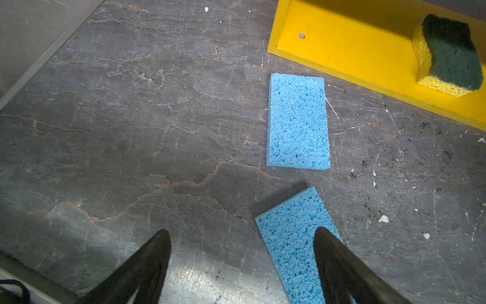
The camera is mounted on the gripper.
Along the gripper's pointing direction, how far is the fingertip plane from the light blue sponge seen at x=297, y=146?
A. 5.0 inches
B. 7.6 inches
A

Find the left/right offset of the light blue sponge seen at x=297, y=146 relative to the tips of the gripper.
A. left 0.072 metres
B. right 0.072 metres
B

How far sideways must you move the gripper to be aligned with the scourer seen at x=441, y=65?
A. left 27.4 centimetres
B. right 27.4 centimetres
B

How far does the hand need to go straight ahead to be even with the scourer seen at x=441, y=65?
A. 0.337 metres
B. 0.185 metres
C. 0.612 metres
B

